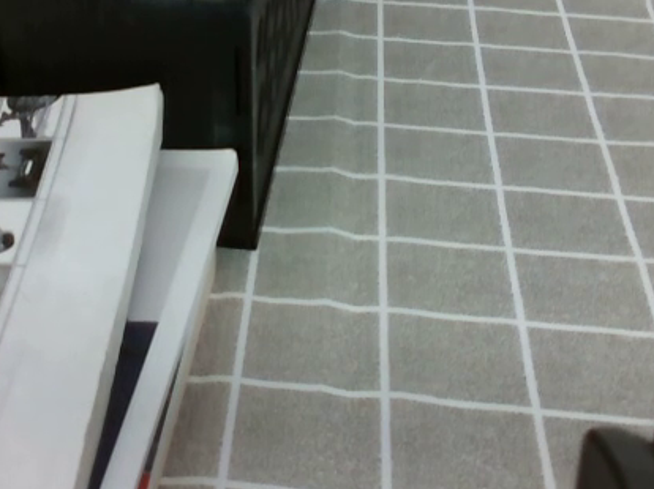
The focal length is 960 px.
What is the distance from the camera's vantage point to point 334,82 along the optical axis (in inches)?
17.68

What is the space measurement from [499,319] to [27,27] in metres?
0.19

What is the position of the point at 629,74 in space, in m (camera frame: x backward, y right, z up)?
(-0.472, 0.144, 0.081)

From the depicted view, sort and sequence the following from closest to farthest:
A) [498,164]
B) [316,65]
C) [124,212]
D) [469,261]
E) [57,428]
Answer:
1. [57,428]
2. [124,212]
3. [469,261]
4. [498,164]
5. [316,65]

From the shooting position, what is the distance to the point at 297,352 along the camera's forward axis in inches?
12.64

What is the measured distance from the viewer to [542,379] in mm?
323

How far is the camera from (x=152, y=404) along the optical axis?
247 millimetres

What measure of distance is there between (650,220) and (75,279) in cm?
24.0

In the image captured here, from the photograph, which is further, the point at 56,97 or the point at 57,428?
the point at 56,97

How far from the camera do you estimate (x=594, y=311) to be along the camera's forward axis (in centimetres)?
34.9

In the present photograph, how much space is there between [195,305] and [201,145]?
2.70 inches

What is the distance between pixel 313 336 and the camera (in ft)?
1.07

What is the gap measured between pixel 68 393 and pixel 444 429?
0.13m

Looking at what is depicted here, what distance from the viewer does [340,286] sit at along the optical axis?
0.35 metres

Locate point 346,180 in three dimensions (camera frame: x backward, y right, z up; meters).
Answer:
(-0.394, 0.008, 0.026)

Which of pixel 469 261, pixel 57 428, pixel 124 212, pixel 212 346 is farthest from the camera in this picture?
pixel 469 261

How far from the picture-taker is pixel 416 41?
0.48 m

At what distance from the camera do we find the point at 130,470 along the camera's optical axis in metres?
0.23

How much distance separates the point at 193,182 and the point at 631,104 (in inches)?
9.26

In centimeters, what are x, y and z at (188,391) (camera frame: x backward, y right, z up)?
(-30.4, -4.4, -4.7)

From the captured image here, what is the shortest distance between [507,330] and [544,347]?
0.044 ft

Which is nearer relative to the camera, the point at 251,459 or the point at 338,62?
the point at 251,459

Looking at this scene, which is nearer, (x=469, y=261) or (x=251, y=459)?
(x=251, y=459)
